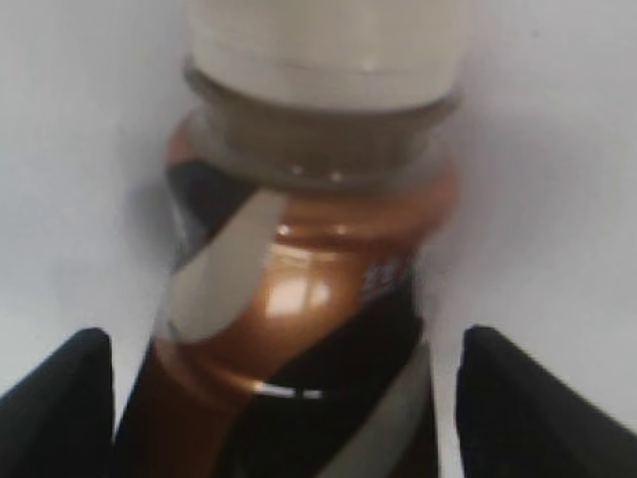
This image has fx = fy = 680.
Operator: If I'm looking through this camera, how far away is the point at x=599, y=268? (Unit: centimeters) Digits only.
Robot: 13.1
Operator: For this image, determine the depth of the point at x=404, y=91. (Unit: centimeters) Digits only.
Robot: 10.4
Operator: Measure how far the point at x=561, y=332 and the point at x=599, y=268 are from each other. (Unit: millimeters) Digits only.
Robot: 16
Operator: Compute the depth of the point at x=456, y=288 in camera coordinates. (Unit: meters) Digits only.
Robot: 0.134
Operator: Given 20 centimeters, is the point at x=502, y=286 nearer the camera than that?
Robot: Yes.
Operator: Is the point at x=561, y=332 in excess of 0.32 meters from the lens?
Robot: No.
